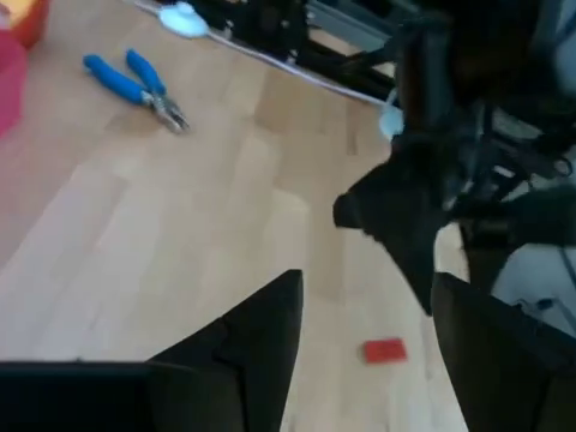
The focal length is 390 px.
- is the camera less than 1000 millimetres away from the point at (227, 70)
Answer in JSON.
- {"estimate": true}
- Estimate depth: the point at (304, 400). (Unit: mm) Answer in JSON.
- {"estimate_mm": 328}
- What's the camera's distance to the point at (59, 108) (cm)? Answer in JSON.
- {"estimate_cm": 43.0}
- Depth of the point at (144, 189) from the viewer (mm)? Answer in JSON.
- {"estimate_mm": 405}
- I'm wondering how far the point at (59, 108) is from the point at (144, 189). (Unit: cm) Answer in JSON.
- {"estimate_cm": 12.9}
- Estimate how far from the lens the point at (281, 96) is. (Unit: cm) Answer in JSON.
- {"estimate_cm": 60.3}
